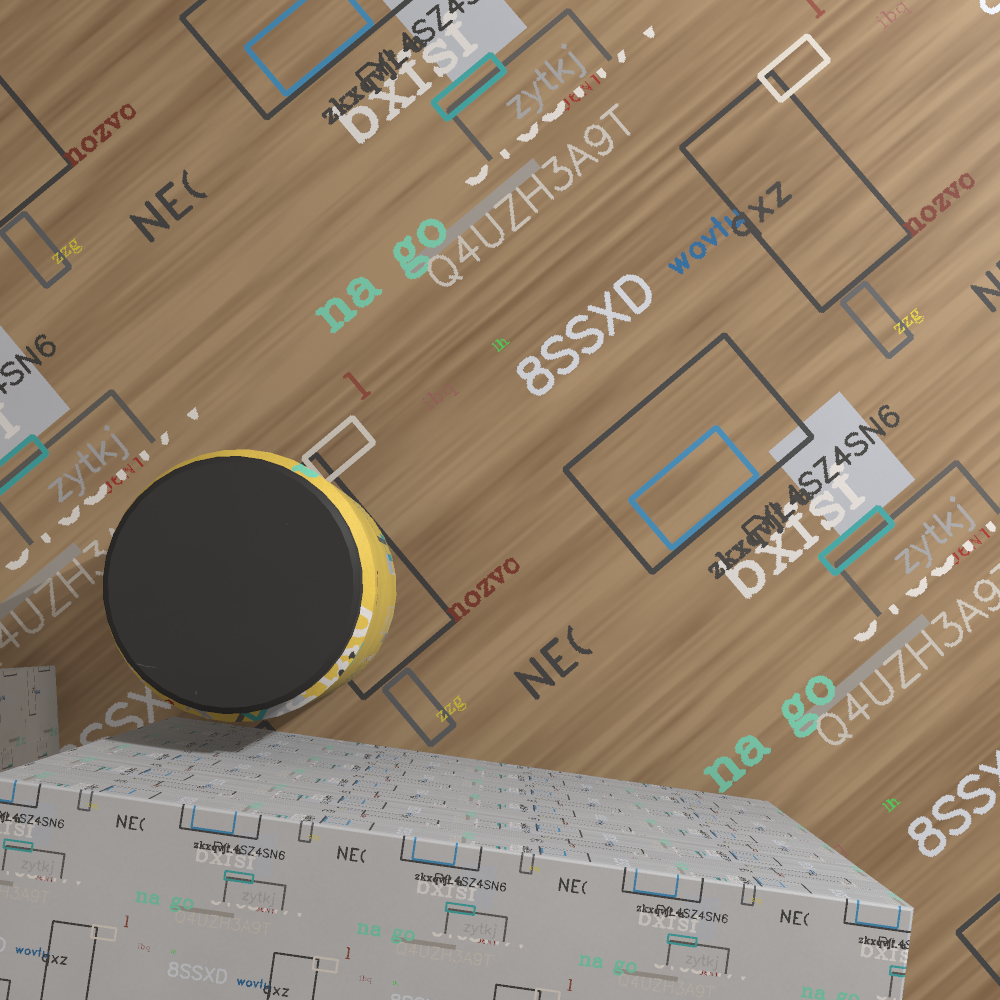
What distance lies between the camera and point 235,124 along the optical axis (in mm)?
782

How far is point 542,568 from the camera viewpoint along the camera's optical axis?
773 mm

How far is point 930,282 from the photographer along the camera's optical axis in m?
0.778

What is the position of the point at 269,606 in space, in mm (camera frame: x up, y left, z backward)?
(-32, 70, -623)

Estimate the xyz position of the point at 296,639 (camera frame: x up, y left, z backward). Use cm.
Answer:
(-4.2, 6.2, -62.2)

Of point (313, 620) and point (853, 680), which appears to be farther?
point (853, 680)

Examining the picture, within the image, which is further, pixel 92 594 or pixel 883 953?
pixel 92 594

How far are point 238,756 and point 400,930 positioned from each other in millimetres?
162

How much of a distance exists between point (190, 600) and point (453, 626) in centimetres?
16.8

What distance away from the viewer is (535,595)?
0.772 m

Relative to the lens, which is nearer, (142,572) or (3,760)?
(142,572)

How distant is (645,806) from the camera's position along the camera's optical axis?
2.195 ft

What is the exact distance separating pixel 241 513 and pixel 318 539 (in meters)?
0.025

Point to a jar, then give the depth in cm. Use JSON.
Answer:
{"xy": [246, 586], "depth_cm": 62.3}

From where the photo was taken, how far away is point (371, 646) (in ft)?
2.311

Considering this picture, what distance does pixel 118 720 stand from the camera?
0.770m

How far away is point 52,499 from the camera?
2.542 ft

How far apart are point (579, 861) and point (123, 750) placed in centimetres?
17.4
